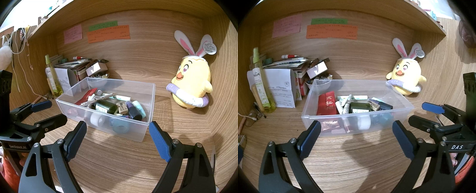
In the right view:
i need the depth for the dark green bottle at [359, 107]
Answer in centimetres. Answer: Estimated at 23.6 centimetres.
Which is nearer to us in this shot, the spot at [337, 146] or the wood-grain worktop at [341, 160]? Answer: The wood-grain worktop at [341, 160], it seems.
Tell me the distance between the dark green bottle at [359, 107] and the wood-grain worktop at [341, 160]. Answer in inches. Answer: Estimated: 5.5 inches.
